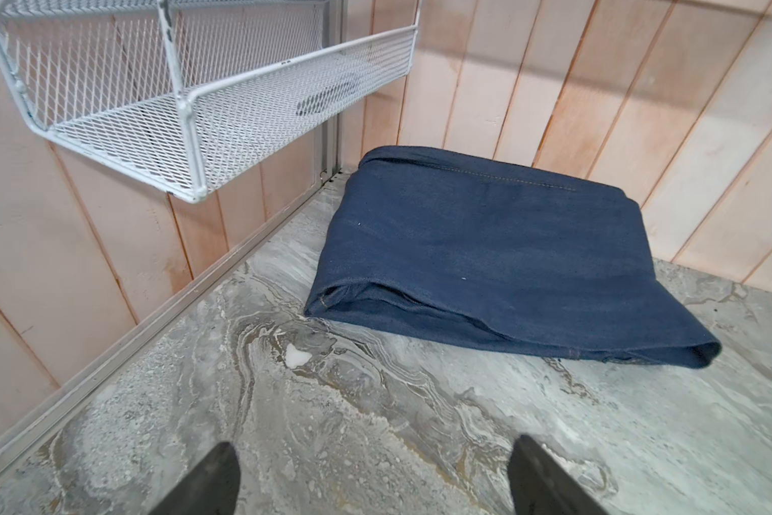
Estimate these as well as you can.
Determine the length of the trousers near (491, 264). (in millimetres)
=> 305 mm
